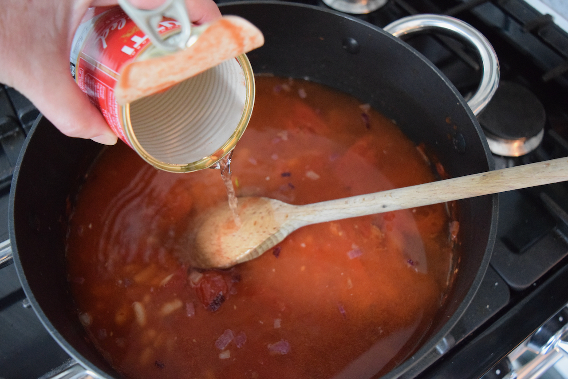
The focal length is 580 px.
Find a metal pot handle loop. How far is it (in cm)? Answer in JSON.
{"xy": [464, 34], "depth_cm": 40.2}
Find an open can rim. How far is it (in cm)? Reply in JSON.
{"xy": [222, 148], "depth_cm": 35.6}
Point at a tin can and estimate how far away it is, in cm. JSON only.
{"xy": [170, 111], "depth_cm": 36.4}
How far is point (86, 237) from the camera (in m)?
0.449
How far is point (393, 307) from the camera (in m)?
0.425
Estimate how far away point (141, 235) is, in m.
0.448
